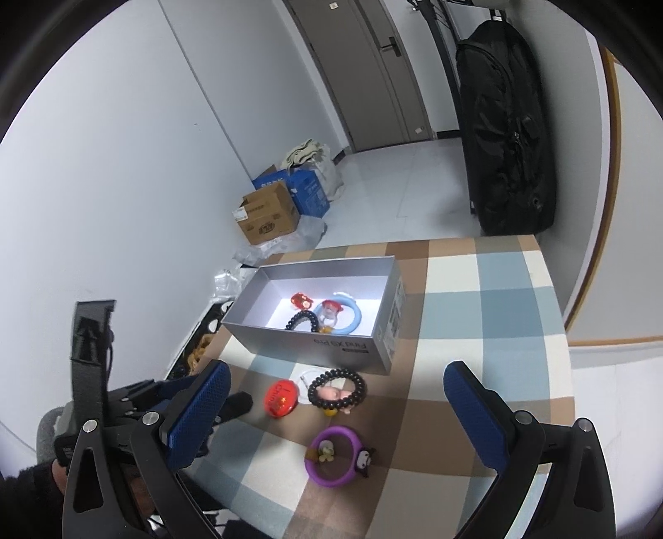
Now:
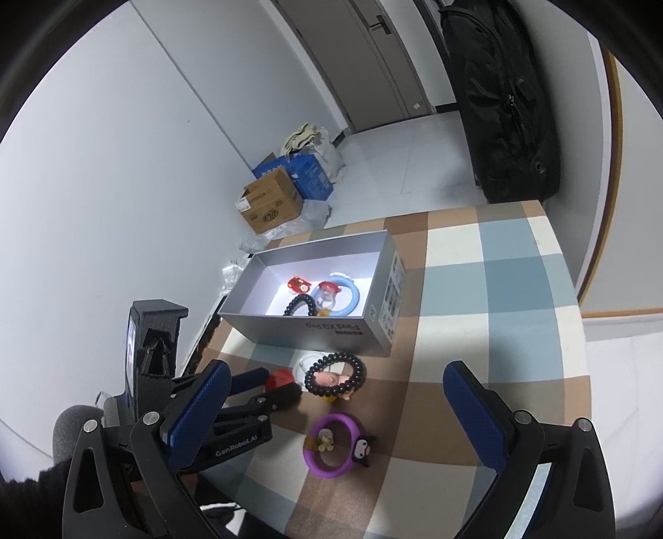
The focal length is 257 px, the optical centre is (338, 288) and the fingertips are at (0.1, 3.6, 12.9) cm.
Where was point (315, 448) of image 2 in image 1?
[315, 458]
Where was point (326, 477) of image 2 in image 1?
[326, 486]
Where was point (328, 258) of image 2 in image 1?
[333, 278]
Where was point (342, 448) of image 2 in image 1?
[342, 459]
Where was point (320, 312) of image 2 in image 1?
[323, 329]
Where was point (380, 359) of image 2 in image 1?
[380, 376]
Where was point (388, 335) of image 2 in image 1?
[390, 355]
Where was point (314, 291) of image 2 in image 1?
[317, 308]
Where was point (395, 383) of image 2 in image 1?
[394, 400]
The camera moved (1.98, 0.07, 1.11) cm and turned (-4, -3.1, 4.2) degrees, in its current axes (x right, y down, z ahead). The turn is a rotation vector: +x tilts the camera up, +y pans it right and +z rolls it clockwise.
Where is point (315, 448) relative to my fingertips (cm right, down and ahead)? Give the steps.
Match in image 1: (315, 458)
Lens distortion: too large to triangulate
Depth ≈ 17.6 cm
Right of the camera ≈ -1.9 cm
Down from the camera ≈ 12.8 cm
Offset = (right, down, depth) - fingertips = (-1.9, 12.8, 17.6) - (0.1, 3.6, 12.9) = (-2.0, 9.2, 4.7) cm
Between the fingers? no
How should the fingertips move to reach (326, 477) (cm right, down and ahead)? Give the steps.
Match in image 1: (326, 486)
Lens distortion: too large to triangulate
Depth ≈ 15.0 cm
Right of the camera ≈ -0.9 cm
Down from the camera ≈ 13.8 cm
Offset = (right, down, depth) - fingertips = (-0.9, 13.8, 15.0) - (0.1, 3.6, 12.9) = (-1.0, 10.2, 2.1) cm
Between the fingers? no
